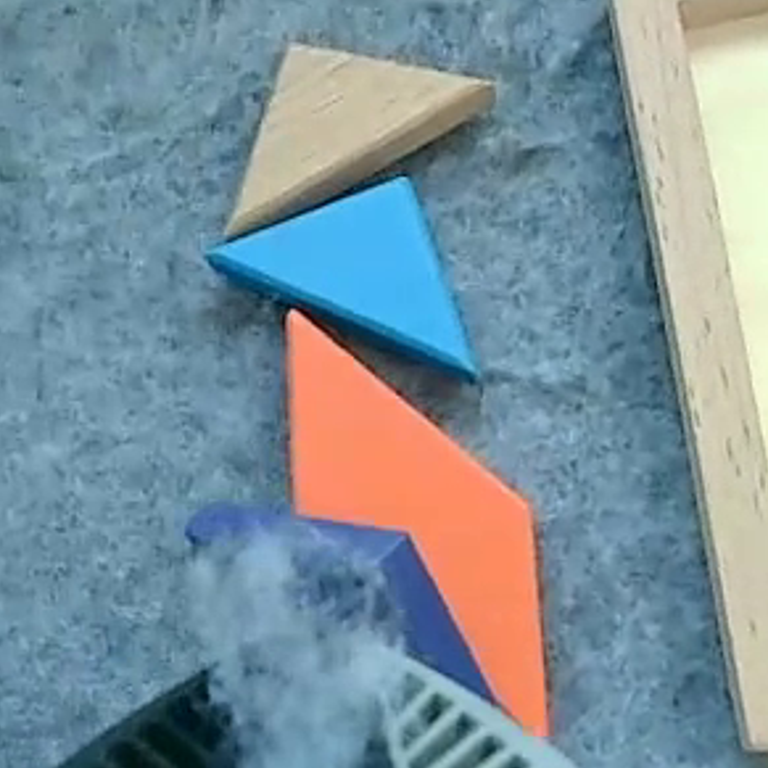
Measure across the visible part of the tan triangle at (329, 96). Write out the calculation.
True span: about 2.4 cm
Edge pixels: (306, 45), (368, 179)
Span in the image = sqrt((368 - 306)^2 + (179 - 45)^2) = 148 px
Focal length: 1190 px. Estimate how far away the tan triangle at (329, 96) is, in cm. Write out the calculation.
Depth = focal length * true span / span in the image = 1190 * 2.4 / 148 = 19.3 cm
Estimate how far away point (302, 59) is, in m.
0.195
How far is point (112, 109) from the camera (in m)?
0.210
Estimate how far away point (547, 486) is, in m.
0.184
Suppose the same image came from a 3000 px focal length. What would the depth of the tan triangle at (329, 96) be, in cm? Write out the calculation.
Depth = focal length * true span / span in the image = 3000 * 2.4 / 148 = 48.6 cm
